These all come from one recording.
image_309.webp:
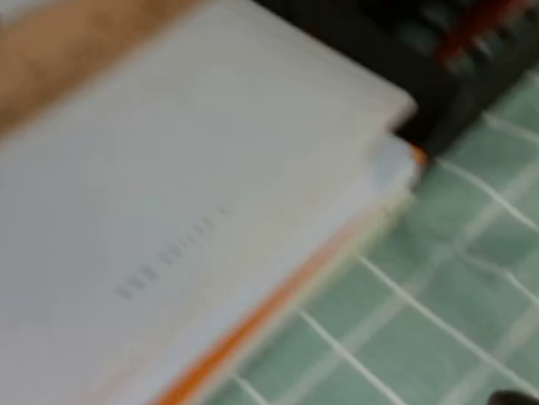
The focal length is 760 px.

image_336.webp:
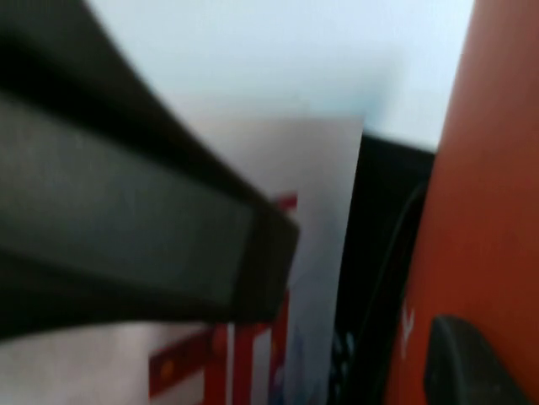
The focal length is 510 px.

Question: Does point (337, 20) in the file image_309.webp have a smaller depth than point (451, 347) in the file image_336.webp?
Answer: no

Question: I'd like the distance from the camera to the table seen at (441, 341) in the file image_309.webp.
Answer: 33.6 centimeters

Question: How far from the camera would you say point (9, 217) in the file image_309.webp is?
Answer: 30.1 centimeters

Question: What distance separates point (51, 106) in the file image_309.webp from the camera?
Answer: 33.7 centimeters

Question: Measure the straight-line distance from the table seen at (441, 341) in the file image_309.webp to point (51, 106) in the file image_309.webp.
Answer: 20.2 centimeters

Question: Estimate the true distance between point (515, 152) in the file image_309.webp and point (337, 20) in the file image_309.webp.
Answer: 12.1 centimeters

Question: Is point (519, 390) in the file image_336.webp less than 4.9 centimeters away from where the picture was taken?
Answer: no

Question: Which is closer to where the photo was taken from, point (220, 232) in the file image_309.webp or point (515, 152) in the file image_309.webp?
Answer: point (220, 232) in the file image_309.webp

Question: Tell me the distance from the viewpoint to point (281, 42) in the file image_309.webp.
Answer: 36.1 centimeters

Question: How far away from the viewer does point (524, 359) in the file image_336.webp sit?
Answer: 8.9 centimeters

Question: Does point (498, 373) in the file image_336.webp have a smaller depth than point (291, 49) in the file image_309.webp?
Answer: yes

